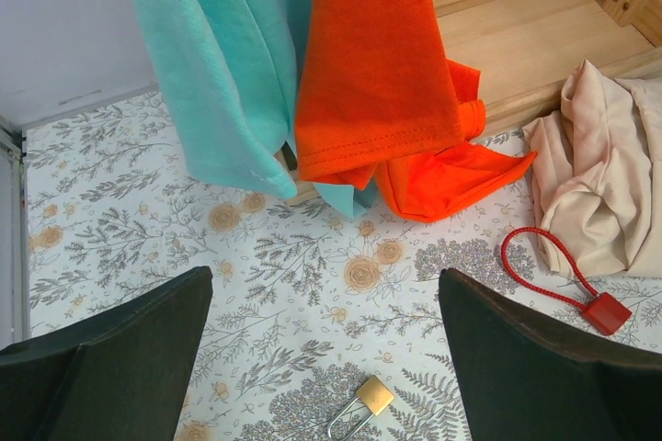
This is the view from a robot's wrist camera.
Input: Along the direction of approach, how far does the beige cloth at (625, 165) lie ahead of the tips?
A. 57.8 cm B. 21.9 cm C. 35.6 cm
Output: B
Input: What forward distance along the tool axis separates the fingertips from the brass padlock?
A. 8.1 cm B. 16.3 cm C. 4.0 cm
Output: C
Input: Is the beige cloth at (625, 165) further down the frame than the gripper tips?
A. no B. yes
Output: A
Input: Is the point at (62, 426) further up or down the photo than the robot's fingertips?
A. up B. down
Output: B
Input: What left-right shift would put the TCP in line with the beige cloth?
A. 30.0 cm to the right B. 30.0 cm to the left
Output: A
